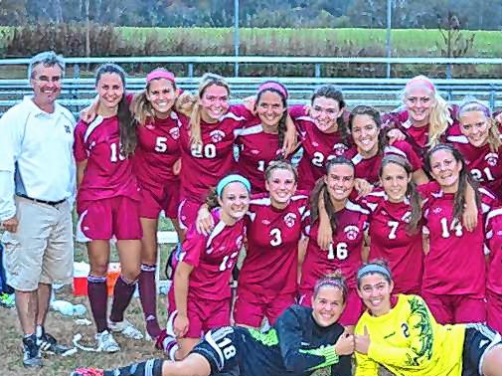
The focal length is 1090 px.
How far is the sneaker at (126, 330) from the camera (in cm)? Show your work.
Opposite edges: (108, 322), (143, 336)
Actual span across the view ≈ 24.3 cm
Span in the image = √((143 - 108)² + (336 - 322)²) = 38 px
Distance from the camera = focal length × actual span / span in the image = 1090 × 24.3 / 38 = 697.0 cm
